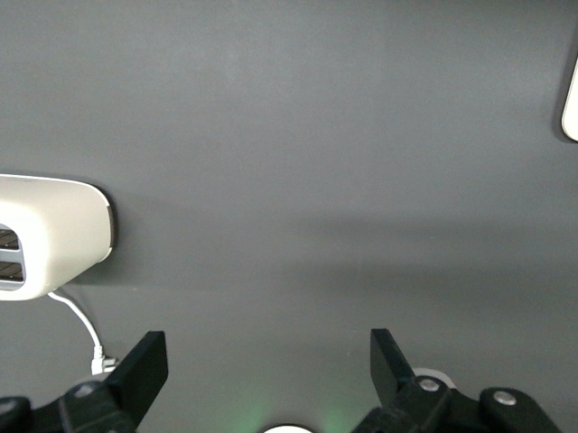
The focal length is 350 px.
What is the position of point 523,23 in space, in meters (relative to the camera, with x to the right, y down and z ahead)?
(0.314, -0.268, 0.471)

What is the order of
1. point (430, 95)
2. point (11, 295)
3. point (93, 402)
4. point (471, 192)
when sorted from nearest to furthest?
point (93, 402)
point (11, 295)
point (430, 95)
point (471, 192)

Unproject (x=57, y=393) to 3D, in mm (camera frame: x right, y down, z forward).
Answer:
(-454, 336, 671)

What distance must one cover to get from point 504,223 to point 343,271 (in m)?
0.264

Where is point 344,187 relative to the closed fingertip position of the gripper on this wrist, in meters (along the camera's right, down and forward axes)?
(0.092, -0.114, 0.377)

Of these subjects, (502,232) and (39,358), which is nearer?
(502,232)

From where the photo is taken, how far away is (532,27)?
47.2cm

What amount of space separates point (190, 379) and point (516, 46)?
754 millimetres

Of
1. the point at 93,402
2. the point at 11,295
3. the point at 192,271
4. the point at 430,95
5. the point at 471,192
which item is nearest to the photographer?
the point at 93,402

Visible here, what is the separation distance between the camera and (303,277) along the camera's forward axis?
0.585 m

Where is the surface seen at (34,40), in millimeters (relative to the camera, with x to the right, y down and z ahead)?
(-372, -261, 503)

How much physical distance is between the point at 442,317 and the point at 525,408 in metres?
0.550

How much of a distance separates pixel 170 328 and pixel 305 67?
0.492 meters

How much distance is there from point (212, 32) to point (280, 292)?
41.3 cm

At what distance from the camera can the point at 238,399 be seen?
2.156ft

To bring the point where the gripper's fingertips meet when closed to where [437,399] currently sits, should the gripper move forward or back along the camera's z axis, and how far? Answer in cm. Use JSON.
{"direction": "back", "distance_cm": 6.6}

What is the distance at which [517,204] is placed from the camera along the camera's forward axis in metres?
0.538

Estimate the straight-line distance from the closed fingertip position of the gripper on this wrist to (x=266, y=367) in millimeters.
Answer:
516

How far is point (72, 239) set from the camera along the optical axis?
18.41 inches

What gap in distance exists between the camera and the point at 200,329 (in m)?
0.621

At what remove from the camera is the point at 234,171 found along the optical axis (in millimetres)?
542

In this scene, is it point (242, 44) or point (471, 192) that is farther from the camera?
point (471, 192)

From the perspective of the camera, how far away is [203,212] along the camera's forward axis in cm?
56.2

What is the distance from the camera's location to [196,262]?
0.586 m

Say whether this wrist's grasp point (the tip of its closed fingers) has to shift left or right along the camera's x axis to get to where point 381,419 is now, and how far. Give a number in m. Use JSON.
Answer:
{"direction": "right", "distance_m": 0.032}

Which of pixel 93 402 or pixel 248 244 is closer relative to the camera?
pixel 93 402

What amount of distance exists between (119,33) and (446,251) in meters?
0.592
